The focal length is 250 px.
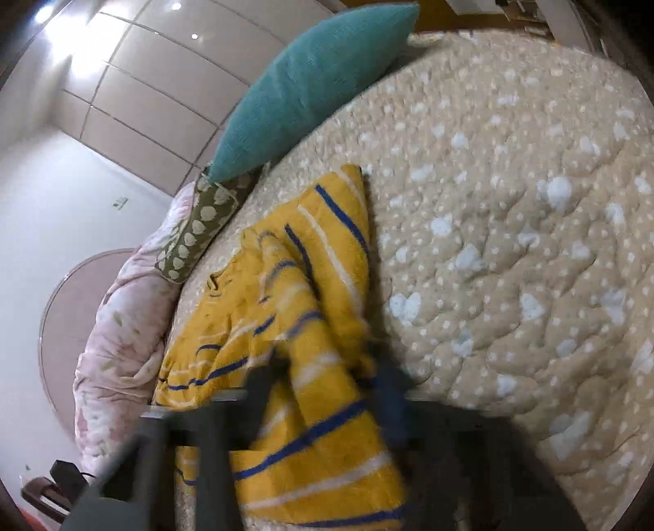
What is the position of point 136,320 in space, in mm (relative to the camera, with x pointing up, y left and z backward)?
(-106, 508, -542)

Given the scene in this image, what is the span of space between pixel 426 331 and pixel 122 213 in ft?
7.186

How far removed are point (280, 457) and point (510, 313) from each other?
0.337 feet

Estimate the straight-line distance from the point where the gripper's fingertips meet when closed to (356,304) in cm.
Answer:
3.2

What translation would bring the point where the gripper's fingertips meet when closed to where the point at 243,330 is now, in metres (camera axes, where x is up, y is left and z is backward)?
(0.001, 0.058, -0.043)

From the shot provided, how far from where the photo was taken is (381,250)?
140mm

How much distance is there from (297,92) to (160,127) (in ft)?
6.689

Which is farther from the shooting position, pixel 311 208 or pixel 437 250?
pixel 311 208

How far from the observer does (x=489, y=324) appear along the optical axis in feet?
0.257

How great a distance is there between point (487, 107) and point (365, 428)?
196 mm

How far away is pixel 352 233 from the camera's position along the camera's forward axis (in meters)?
0.142

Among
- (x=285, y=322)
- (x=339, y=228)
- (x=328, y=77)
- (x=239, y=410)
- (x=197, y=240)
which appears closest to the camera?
(x=239, y=410)

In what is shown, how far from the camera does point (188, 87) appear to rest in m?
1.262

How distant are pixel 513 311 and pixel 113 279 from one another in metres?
1.824

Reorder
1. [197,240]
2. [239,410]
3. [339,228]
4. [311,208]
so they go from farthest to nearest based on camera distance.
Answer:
[197,240]
[311,208]
[339,228]
[239,410]

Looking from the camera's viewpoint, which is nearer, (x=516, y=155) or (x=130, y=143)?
(x=516, y=155)

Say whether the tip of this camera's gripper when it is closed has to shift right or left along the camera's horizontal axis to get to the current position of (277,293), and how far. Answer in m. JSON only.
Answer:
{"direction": "left", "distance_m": 0.025}

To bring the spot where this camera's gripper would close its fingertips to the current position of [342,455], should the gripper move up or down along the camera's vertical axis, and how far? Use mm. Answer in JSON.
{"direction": "down", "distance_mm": 23}

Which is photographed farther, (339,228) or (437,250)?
(339,228)

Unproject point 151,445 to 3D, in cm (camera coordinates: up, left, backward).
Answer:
(-4.9, 5.1, -5.0)

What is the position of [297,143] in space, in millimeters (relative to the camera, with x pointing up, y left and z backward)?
(204, 37, -332)

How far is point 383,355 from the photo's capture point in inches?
3.94

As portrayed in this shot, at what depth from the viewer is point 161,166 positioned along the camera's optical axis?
5.666ft

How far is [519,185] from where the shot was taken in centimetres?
8.4

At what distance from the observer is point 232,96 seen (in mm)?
1409

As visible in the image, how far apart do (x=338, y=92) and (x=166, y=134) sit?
206.9 cm

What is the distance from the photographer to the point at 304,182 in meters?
0.279
